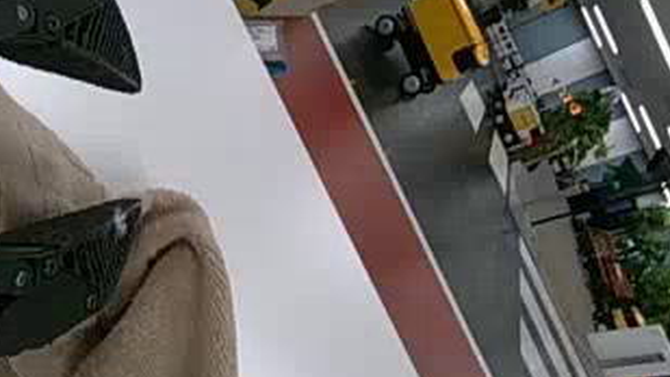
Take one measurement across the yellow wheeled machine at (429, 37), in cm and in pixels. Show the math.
True size ≈ 68.9 cm
Edges: (412, 2), (450, 78)
Size in the image = sqrt((450 - 412)^2 + (78 - 2)^2) = 85 px
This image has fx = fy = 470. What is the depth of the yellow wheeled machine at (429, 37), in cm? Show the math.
Distance = focal length * true size / size in the image = 470 * 68.9 / 85 = 381.0 cm
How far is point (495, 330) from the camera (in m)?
3.691
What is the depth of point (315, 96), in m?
2.570
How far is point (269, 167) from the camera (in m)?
0.422
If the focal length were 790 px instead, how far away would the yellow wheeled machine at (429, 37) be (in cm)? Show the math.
Distance = focal length * true size / size in the image = 790 * 68.9 / 85 = 640.4 cm
